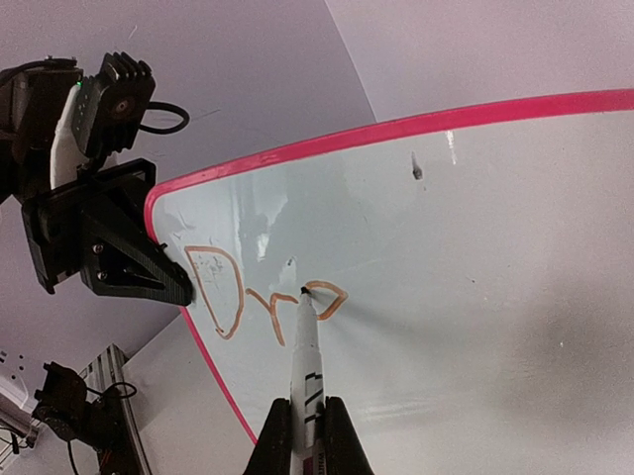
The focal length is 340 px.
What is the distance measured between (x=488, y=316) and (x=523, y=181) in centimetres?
5.0

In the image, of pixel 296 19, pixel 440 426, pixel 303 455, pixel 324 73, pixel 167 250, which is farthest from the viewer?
pixel 324 73

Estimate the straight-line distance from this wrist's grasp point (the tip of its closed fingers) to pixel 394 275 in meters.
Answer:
0.053

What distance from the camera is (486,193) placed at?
0.092 metres

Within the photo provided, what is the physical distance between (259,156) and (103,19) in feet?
1.725

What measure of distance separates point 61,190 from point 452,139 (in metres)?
0.209

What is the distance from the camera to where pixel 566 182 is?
0.259ft

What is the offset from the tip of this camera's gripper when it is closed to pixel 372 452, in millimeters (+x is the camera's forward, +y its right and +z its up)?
(74, 34, -72)

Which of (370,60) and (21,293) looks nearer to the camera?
(21,293)

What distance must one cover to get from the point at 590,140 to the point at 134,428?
23.23 inches

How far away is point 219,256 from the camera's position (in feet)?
0.518

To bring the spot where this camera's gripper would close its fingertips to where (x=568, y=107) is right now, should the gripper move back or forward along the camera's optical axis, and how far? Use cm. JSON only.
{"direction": "back", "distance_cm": 2.4}

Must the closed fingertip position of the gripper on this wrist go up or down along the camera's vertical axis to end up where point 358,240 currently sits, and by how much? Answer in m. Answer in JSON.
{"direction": "up", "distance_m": 0.050}

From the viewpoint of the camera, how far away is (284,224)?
0.132 m

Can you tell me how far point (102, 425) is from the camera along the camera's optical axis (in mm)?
385

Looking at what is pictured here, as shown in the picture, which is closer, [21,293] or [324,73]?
[21,293]

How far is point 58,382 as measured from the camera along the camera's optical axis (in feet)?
1.133

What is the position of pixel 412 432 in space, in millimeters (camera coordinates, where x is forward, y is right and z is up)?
(148, 51, -98)

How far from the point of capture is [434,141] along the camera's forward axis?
9.3 cm

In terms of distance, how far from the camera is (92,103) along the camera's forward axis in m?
0.137

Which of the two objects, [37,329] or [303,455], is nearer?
[303,455]

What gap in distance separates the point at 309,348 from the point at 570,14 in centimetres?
50.3

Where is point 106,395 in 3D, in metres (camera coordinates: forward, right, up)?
(0.467, -0.347, -0.267)

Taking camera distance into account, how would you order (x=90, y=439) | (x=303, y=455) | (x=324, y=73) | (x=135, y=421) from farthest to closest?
(x=324, y=73)
(x=135, y=421)
(x=90, y=439)
(x=303, y=455)

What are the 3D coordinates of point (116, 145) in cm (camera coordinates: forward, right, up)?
(16.9, -11.1, 5.3)

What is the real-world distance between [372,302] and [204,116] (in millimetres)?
533

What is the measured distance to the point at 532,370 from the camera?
0.107 meters
